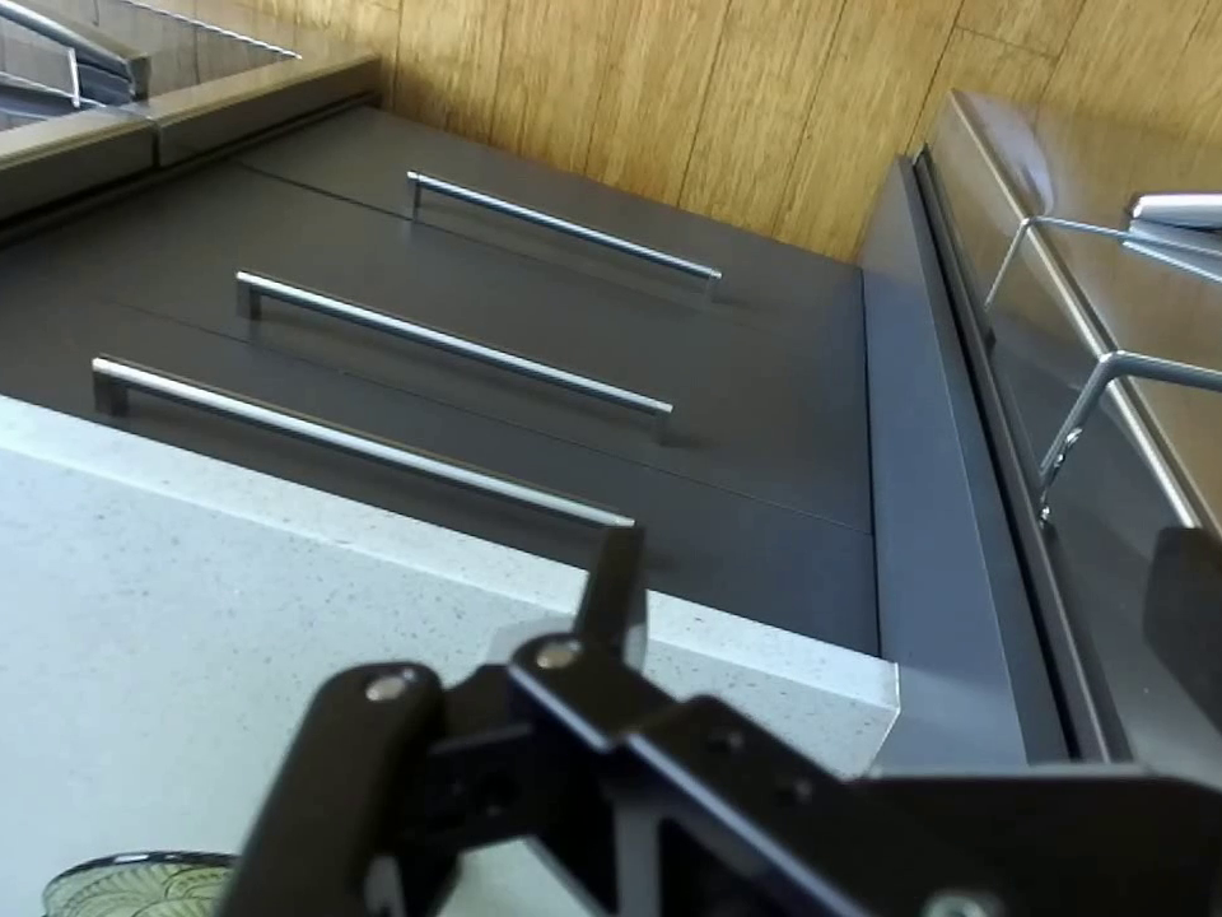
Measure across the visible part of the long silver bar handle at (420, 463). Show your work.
Real size ≈ 32.2 cm
Opposite edges: (94, 381), (615, 512)
Apparent size = √((615 − 94)² + (512 − 381)²) = 537 px
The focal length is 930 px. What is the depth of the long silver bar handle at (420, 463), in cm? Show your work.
Depth = focal length × real size / apparent size = 930 × 32.2 / 537 = 55.8 cm
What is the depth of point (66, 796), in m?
0.65
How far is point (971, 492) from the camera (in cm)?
51.8
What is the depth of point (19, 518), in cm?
51.9
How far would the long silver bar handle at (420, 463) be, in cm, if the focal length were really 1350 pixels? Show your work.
Depth = focal length × real size / apparent size = 1350 × 32.2 / 537 = 80.9 cm
